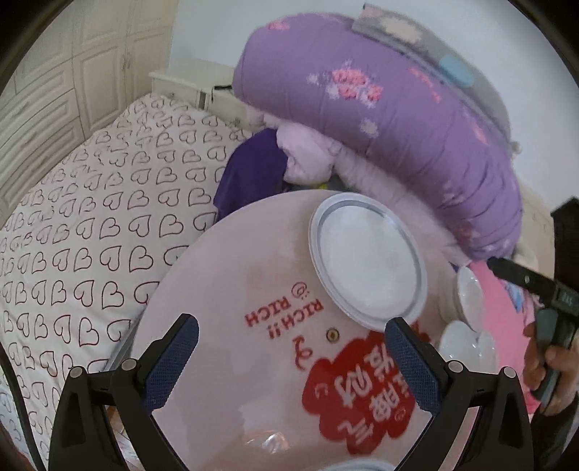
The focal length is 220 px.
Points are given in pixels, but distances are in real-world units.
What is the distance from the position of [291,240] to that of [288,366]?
0.516 feet

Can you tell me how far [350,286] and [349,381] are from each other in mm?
135

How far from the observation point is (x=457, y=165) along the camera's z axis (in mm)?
444

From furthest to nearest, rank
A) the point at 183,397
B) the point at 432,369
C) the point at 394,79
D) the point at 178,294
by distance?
the point at 394,79 → the point at 178,294 → the point at 183,397 → the point at 432,369

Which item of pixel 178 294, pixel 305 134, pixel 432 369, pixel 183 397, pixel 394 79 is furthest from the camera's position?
pixel 305 134

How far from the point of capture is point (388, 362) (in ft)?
0.842

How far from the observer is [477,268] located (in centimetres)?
83.8

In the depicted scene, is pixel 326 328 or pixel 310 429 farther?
pixel 326 328

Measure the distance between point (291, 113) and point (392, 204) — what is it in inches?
16.58

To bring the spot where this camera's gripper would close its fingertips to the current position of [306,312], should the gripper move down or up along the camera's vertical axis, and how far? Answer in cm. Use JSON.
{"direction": "down", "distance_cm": 3.7}

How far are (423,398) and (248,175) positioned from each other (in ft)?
2.181

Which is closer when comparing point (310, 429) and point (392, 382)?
point (310, 429)

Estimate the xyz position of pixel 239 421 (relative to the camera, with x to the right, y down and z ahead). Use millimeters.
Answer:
(-46, 167, 177)

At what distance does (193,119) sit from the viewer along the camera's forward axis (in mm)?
914

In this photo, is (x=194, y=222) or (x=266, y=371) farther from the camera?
(x=194, y=222)

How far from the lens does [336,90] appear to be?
44.1cm

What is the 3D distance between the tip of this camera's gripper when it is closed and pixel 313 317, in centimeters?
14.0

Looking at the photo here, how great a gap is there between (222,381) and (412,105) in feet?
2.071

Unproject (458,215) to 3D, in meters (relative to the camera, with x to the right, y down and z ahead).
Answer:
(0.504, -0.104, 0.538)

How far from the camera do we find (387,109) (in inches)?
16.92

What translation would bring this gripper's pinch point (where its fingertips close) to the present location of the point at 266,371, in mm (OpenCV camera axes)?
(-20, 87, 81)

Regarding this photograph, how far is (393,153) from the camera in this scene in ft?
1.632

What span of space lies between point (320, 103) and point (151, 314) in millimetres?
546

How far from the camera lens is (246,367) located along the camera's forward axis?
20.8 centimetres

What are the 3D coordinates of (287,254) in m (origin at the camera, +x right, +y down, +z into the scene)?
(0.001, 0.005, 0.292)

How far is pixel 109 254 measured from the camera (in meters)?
0.582

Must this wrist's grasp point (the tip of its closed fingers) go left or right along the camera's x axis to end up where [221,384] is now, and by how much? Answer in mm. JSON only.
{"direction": "left", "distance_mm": 64}
